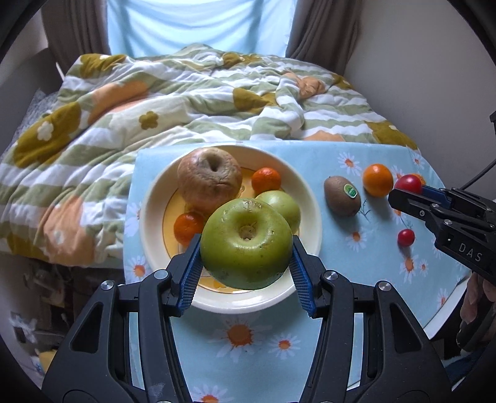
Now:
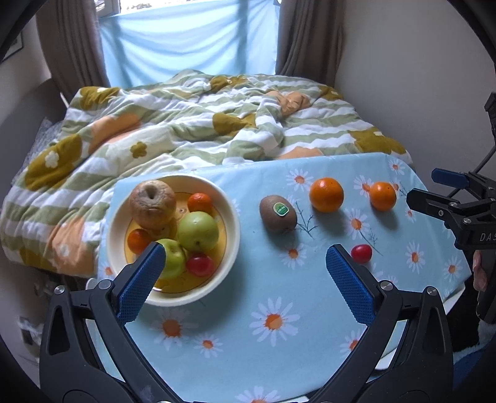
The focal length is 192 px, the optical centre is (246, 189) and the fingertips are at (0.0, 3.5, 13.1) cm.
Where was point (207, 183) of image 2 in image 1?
[272, 157]
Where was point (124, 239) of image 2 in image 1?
[162, 223]
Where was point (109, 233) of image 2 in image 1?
[144, 216]
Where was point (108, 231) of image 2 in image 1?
[142, 213]
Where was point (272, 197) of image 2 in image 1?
[337, 178]
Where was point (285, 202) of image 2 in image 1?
[351, 184]
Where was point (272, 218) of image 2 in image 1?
[343, 199]
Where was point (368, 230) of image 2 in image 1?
[405, 216]
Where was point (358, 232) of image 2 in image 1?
[399, 218]
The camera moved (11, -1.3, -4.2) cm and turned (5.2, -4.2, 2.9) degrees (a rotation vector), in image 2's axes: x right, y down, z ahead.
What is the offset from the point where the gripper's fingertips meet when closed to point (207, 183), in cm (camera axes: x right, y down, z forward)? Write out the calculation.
Same point in image 1: (272, 157)
Lens distortion: small
With the camera's turn undone = (272, 157) rotated by (-5.2, 4.2, -2.9) degrees = (285, 173)
Disparity in x = 285 - 207 = 78 px
Pixels from centre = 285 - 246 = 39 px
Depth = (focal length * move right - pixels from centre * move ahead) / disparity = (192 * 11 - 39 * (-4.2)) / 78 = (2112 - (-163.8)) / 78 = 2275.8 / 78 = 29.2 cm
Right of the camera = (x - centre x) * depth / focal length = (207 - 246) * 29.2 / 192 = -5.9 cm
Down from the camera = (y - centre y) * depth / focal length = (183 - 189) * 29.2 / 192 = -0.9 cm
Offset = (right, down, depth) - fingertips = (-5.9, -0.9, 29.2) - (0.0, 3.5, 13.1) = (-5.9, -4.4, 16.1) cm
Would the fingertips close on that exact spot? no
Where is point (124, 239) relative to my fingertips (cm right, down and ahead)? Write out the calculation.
Same point in image 1: (162, 223)
Lens distortion: too large to triangulate
Depth by eye: about 24.6 cm
Right of the camera: about -19.0 cm
Down from the camera: about 7.7 cm
Offset = (right, down, depth) - fingertips = (-19.0, 7.7, 24.6) - (0.0, 3.5, 13.1) = (-19.0, 4.2, 11.5) cm
Would the fingertips close on that exact spot? no
